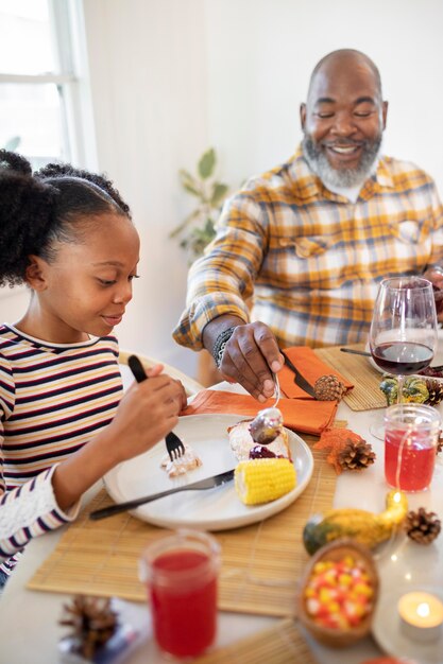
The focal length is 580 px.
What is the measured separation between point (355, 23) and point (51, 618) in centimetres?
353

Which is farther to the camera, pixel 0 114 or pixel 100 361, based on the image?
pixel 0 114

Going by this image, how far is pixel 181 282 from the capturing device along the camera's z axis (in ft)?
12.6

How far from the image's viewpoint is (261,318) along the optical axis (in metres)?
2.26

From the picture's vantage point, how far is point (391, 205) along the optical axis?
7.57 feet

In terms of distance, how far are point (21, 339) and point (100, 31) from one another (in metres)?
2.20

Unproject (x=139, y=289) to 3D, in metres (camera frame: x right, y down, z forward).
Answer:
(-0.48, -0.25, 3.43)

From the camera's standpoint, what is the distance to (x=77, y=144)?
9.64 feet

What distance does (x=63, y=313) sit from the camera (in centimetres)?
126

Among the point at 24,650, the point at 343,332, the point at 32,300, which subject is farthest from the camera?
the point at 343,332

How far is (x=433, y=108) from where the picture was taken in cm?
330

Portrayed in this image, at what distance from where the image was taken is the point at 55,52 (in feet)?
9.14

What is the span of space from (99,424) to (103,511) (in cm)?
47

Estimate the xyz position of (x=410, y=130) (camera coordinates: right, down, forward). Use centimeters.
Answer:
(110, -117, 339)

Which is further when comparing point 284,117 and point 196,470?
point 284,117

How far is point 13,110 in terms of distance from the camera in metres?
2.64

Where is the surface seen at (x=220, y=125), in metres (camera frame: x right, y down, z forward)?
(-0.01, -1.40, 3.94)

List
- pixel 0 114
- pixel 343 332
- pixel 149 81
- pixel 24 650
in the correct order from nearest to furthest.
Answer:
pixel 24 650, pixel 343 332, pixel 0 114, pixel 149 81

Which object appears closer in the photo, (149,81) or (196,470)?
(196,470)

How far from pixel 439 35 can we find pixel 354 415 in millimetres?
2767

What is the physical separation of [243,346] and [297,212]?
1072 mm

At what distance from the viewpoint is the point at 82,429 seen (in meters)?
1.31

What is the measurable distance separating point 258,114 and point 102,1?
4.24 ft
